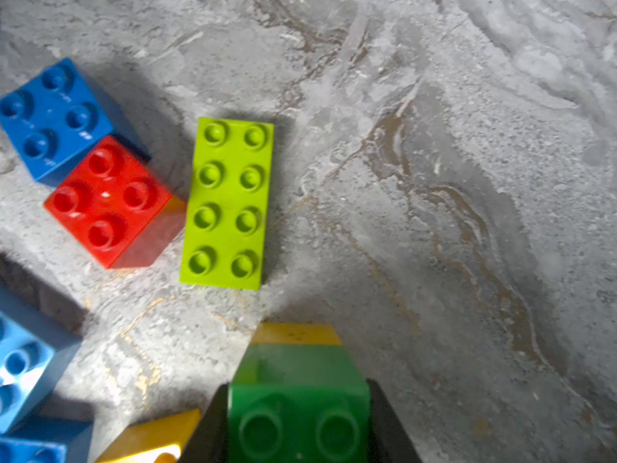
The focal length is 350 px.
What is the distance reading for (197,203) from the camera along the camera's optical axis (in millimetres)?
140

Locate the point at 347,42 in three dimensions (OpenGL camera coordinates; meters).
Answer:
(0.019, 0.087, -0.169)

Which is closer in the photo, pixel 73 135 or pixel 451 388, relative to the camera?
pixel 73 135

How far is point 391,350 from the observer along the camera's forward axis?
16.1cm

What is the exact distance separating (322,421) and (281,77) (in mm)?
139

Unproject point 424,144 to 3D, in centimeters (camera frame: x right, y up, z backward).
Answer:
(5.5, 3.9, -16.9)

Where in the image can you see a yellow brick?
[297, 334]

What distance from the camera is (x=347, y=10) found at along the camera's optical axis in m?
0.170

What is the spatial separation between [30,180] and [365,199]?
0.499 feet

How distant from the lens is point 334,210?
164 millimetres

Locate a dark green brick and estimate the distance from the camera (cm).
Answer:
(297, 431), 8.0 cm

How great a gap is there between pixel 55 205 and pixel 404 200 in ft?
0.456

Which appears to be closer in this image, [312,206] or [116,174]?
[116,174]

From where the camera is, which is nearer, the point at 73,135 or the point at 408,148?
the point at 73,135

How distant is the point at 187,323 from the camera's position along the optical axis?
15.6 centimetres

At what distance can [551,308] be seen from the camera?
16.7 centimetres

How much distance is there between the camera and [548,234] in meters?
0.170

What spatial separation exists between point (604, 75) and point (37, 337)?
27.8 cm

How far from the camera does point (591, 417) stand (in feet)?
0.542
